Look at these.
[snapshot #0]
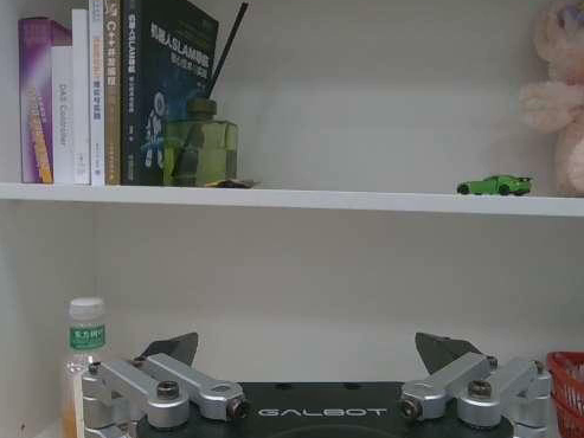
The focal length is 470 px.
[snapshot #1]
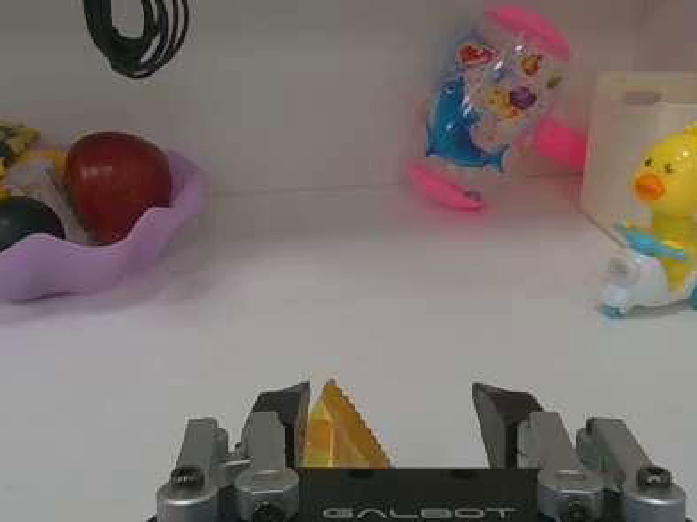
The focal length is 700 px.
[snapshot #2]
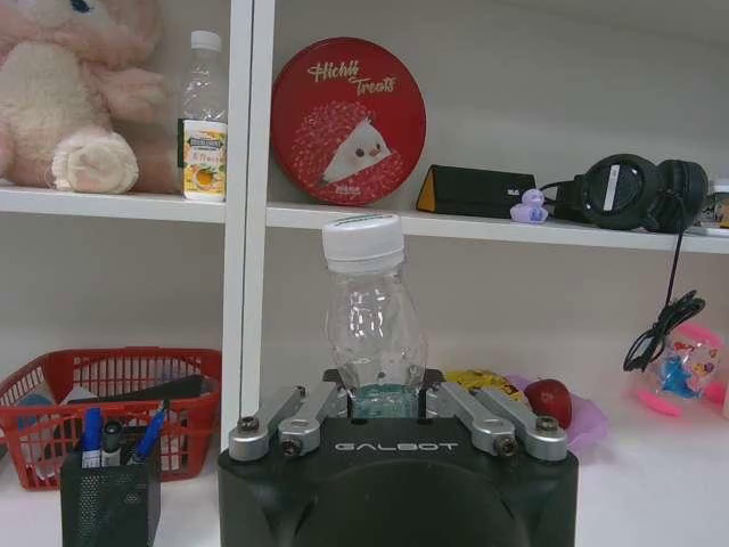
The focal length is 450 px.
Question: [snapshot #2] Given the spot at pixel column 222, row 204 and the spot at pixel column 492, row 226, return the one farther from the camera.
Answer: the spot at pixel column 492, row 226

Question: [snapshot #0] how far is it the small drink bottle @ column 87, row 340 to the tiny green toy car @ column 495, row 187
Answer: roughly 513 mm

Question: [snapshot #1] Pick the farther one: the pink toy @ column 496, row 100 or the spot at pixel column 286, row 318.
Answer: the pink toy @ column 496, row 100

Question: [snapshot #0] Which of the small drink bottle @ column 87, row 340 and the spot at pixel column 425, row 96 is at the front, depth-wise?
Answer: the small drink bottle @ column 87, row 340

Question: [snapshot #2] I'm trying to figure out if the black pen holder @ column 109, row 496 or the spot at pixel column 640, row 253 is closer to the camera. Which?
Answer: the black pen holder @ column 109, row 496

